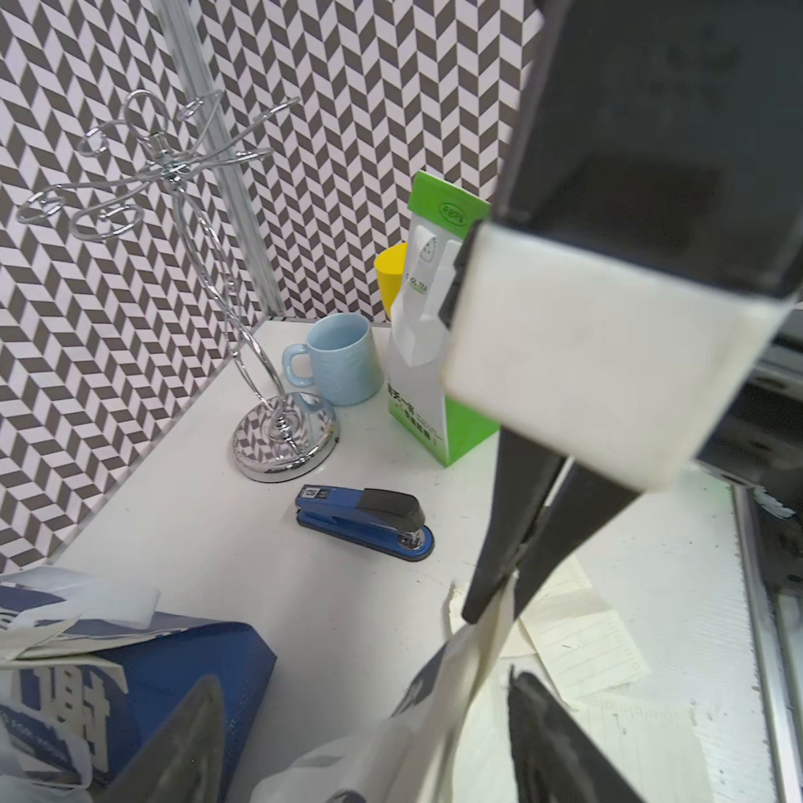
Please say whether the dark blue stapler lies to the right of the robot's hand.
yes
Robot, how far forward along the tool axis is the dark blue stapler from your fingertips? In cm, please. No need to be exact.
30cm
